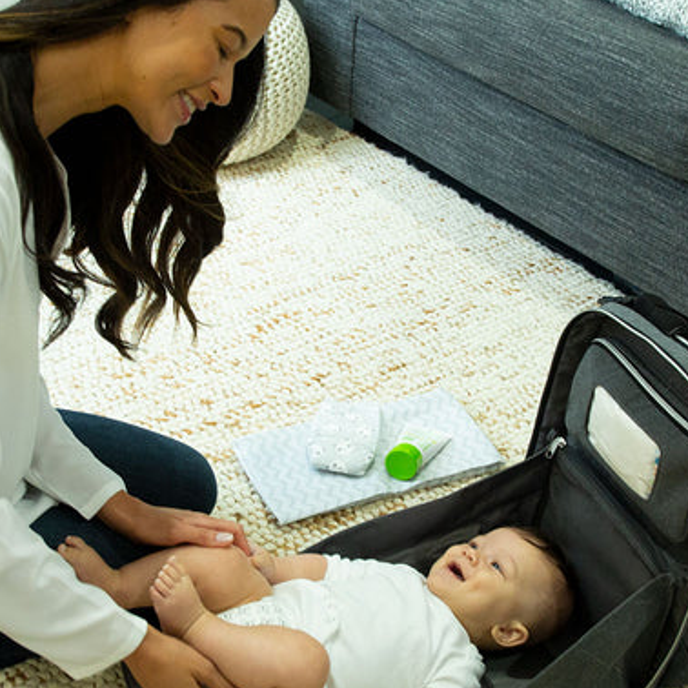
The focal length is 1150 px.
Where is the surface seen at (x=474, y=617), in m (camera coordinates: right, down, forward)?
(0.15, 0.32, 1.34)

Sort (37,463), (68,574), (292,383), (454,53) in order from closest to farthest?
(68,574) < (37,463) < (292,383) < (454,53)

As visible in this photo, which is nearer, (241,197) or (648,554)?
(648,554)

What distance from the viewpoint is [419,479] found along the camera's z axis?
1664 millimetres

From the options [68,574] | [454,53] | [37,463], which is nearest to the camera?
[68,574]

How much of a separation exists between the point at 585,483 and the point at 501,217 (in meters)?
1.02

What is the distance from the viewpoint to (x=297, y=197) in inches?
91.7

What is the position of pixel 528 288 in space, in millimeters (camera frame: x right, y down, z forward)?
(342, -102, 2128)

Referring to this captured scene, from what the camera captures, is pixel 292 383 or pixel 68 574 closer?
pixel 68 574

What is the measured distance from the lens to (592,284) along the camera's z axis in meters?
2.16

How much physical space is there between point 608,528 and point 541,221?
3.15ft

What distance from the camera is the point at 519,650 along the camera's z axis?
4.56 ft

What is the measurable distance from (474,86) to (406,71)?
0.60 ft

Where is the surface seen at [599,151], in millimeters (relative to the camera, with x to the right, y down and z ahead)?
(456, -342, 2060)

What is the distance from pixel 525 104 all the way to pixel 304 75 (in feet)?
1.65

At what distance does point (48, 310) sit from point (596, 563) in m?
1.05

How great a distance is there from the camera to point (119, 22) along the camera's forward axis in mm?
993

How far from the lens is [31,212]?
3.45ft

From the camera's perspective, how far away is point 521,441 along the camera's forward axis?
1763 millimetres

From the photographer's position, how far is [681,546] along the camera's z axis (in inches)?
50.2

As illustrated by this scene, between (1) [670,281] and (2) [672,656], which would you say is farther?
(1) [670,281]

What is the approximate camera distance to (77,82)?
1041mm

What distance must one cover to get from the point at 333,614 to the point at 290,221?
3.68 ft
